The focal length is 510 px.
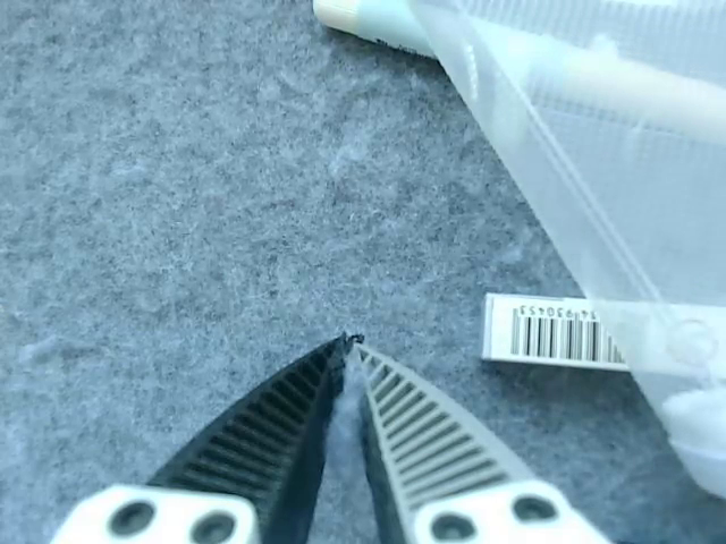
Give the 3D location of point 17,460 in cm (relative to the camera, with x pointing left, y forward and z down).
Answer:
(10.1, 14.9, 5.5)

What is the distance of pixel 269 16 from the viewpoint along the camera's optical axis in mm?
154

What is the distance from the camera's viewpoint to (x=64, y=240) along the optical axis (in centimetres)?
15.6

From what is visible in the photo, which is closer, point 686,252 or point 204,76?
point 686,252

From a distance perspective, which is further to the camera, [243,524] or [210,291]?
[210,291]

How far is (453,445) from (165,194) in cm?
11.1

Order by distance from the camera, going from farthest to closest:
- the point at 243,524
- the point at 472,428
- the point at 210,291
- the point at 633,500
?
the point at 210,291
the point at 633,500
the point at 472,428
the point at 243,524

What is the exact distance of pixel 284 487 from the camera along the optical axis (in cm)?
8.3

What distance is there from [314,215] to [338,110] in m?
0.031

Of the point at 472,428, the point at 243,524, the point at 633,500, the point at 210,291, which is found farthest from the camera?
the point at 210,291

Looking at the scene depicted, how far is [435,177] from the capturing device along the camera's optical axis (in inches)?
5.56

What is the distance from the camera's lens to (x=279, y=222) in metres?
0.146

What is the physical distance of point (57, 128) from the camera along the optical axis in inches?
6.36

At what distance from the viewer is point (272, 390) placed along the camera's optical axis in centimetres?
10.9

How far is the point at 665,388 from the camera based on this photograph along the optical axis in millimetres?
112

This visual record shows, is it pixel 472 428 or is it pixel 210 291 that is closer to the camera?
pixel 472 428

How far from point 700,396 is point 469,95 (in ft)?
0.299

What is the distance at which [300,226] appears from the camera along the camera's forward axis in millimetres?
145

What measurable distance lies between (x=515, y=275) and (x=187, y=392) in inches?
3.76

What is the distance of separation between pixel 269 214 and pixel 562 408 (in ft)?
0.308

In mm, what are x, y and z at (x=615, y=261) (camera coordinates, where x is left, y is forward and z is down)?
(-64, 131, -3)

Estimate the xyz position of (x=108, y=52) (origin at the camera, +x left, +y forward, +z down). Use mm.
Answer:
(80, 162, -69)

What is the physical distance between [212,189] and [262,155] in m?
0.018
